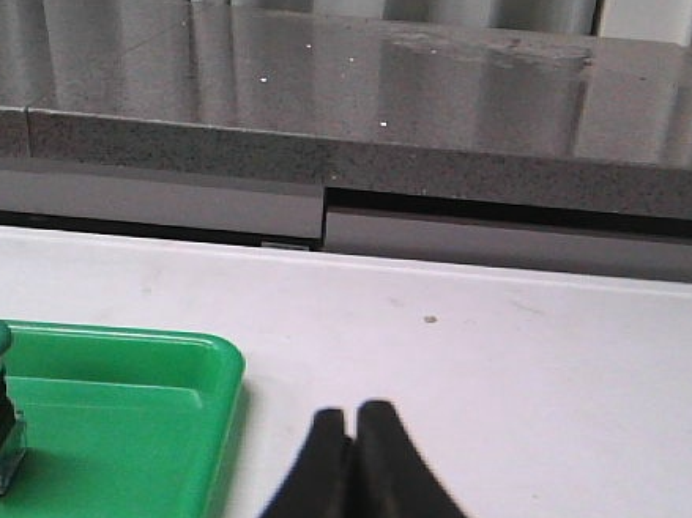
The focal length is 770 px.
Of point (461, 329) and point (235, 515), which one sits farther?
point (461, 329)

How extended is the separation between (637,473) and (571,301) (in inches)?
7.15

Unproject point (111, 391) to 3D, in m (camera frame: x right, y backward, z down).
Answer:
(-0.130, -0.431, 0.073)

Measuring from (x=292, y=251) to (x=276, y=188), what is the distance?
0.166ft

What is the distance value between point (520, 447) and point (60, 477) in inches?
9.13

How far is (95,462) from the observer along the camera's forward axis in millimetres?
380

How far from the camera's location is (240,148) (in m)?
0.572

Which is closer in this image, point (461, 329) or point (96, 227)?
point (461, 329)

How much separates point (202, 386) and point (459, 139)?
0.926 feet

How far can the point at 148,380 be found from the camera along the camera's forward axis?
43.6cm

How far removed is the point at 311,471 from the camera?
92 mm

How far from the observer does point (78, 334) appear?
0.434m

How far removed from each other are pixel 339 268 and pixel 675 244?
262 millimetres

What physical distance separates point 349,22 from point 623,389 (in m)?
0.709

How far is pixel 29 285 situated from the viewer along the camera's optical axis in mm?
531

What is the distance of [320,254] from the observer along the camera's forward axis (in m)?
0.609

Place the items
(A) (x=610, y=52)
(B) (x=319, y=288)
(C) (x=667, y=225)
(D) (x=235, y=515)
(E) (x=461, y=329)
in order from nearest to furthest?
(D) (x=235, y=515) < (E) (x=461, y=329) < (B) (x=319, y=288) < (C) (x=667, y=225) < (A) (x=610, y=52)

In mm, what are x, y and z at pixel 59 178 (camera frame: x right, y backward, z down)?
(-221, -601, -62)

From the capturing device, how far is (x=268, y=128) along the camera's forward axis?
1.892 ft

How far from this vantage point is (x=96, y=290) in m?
0.533

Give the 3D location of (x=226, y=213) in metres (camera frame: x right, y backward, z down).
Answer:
(-0.094, -0.612, -0.036)

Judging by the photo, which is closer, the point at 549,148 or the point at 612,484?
the point at 612,484

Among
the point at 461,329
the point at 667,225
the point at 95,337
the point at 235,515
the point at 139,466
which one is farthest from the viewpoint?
the point at 667,225
